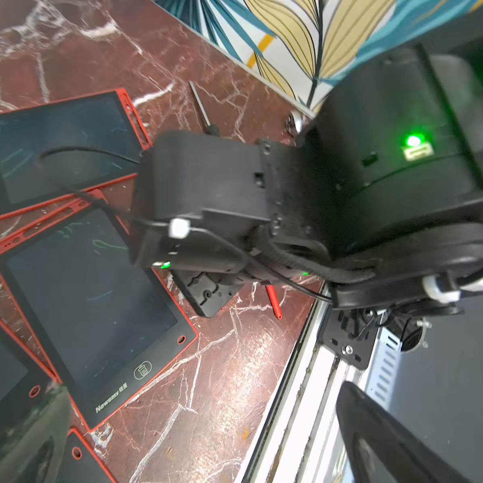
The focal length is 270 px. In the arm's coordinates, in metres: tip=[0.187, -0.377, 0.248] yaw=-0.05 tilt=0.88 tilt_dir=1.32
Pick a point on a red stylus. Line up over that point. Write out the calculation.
Red stylus: pixel (271, 297)
Going straight down, the gripper lands at: (155, 370)
Error right in the picture ≈ 0.150 m
Error up in the picture ≈ 0.081 m
Picture right, in the arm's axes = (cos(yaw), sin(yaw)) = (cos(-0.05), sin(-0.05)) = (0.999, -0.050)
Picture up, in the arm's axes = (-sin(yaw), cos(yaw)) = (0.050, 0.999)
Move = error right * picture right + error up * picture up = 0.150 * (0.999, -0.050) + 0.081 * (0.050, 0.999) = (0.154, 0.073) m
Goal = tip + move = (0.187, -0.377) + (0.154, 0.073) = (0.341, -0.304) m
Distance to move = sqrt(0.154^2 + 0.073^2) = 0.170 m
Lined up before the move (within 0.02 m)? 0.170 >= 0.02, so no
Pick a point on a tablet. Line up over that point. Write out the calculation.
Tablet: pixel (110, 326)
Going straight down, the gripper lands at: (155, 370)
Error right in the picture ≈ -0.052 m
Error up in the picture ≈ 0.043 m
Picture right, in the arm's axes = (cos(yaw), sin(yaw)) = (cos(-0.05), sin(-0.05)) = (0.999, -0.050)
Picture up, in the arm's axes = (-sin(yaw), cos(yaw)) = (0.050, 0.999)
Move = error right * picture right + error up * picture up = -0.052 * (0.999, -0.050) + 0.043 * (0.050, 0.999) = (-0.050, 0.046) m
Goal = tip + move = (0.187, -0.377) + (-0.050, 0.046) = (0.137, -0.331) m
Distance to move = sqrt((-0.050)^2 + 0.046^2) = 0.068 m
Lined up before the move (within 0.02 m)? 0.068 >= 0.02, so no
